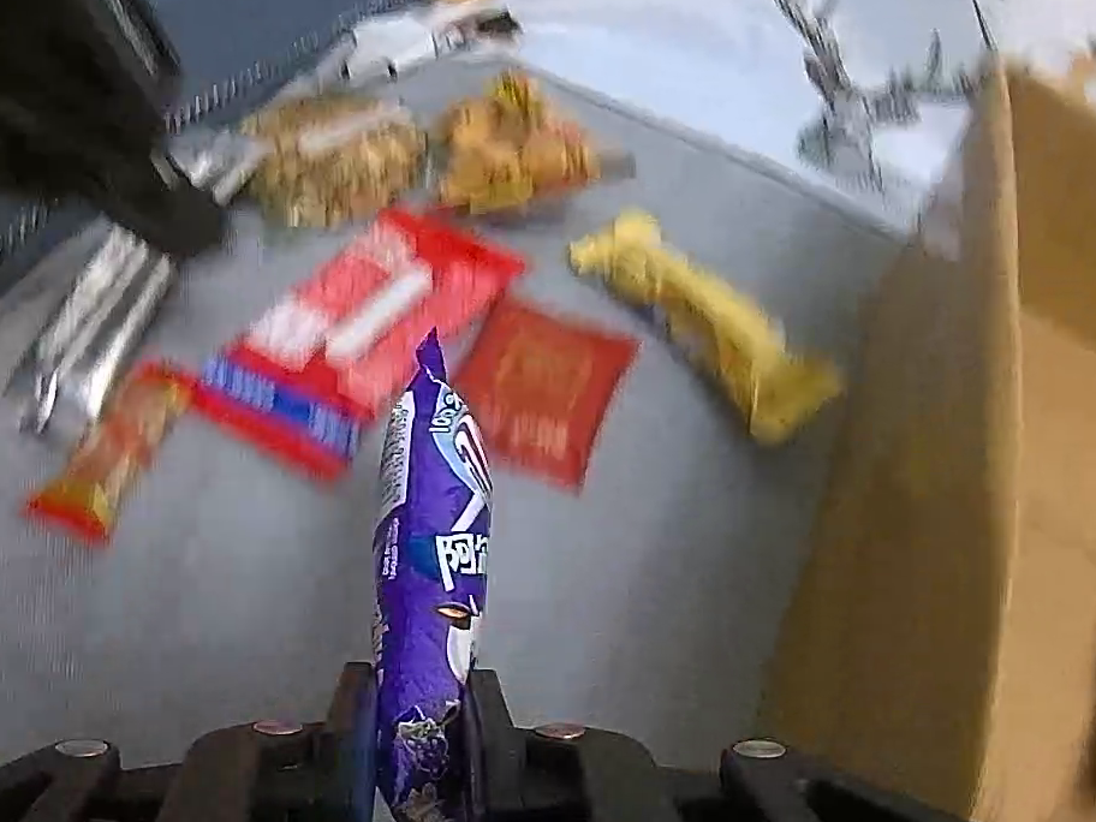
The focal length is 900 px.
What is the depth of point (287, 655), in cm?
23.4
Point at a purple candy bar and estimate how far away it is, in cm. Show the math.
Position in the image: (433, 488)
Edges: (376, 616), (479, 622)
Size in pixels = √((479 - 376)² + (622 - 616)²) = 103 px
True size ≈ 1.6 cm
Distance = focal length · true size / size in pixels = 900 · 1.6 / 103 = 14.0 cm
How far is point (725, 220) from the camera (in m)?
0.392
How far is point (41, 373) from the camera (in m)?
0.281
